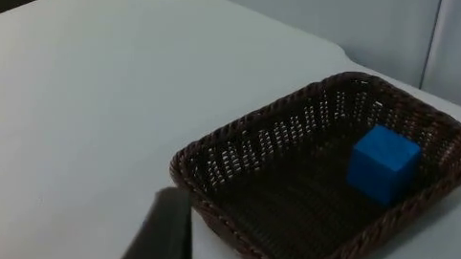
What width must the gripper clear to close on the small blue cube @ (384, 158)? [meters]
Close to 0.069 m.
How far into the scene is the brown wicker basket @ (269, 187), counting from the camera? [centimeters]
About 62.5 cm.
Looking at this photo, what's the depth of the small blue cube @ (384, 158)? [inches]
I'd estimate 22.9 in.
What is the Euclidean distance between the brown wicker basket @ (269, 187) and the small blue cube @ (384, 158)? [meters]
About 0.122 m apart.
